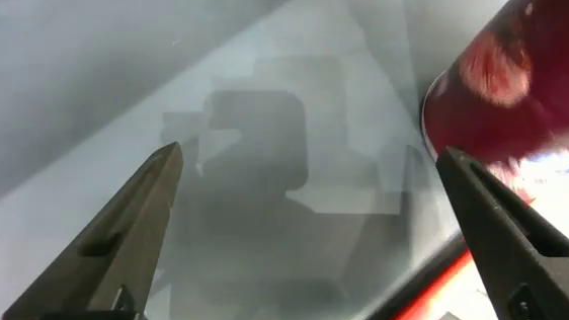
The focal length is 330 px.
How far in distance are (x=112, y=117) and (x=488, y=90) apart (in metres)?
0.15

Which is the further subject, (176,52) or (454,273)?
(176,52)

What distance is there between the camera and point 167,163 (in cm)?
10.7

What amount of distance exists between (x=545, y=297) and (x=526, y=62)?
0.06 m

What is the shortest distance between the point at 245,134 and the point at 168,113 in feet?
0.12

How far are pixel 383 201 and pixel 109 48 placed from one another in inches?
5.97

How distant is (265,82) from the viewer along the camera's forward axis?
16.0 cm

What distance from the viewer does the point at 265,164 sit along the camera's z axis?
5.83 inches

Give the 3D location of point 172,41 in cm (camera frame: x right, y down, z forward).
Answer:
(-5.6, -5.9, 16.9)

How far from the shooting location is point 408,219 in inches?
5.44

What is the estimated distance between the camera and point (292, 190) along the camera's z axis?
0.472ft

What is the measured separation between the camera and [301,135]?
0.15 metres

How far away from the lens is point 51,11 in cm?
17.7

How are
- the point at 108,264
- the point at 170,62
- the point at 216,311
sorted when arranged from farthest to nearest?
the point at 170,62
the point at 216,311
the point at 108,264

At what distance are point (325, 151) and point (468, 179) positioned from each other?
0.06 m

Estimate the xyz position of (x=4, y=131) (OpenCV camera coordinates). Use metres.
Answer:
(-0.131, -0.014, 0.157)

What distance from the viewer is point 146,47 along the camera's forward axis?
0.17 meters

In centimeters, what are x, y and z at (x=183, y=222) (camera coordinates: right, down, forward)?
(-4.3, 2.7, 14.1)

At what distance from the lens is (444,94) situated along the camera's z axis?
0.422 ft

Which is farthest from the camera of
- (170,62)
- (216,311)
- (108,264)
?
(170,62)

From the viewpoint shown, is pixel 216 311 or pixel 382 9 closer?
pixel 216 311

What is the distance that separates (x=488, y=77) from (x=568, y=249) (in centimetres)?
5.2

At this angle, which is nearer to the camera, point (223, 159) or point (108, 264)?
point (108, 264)
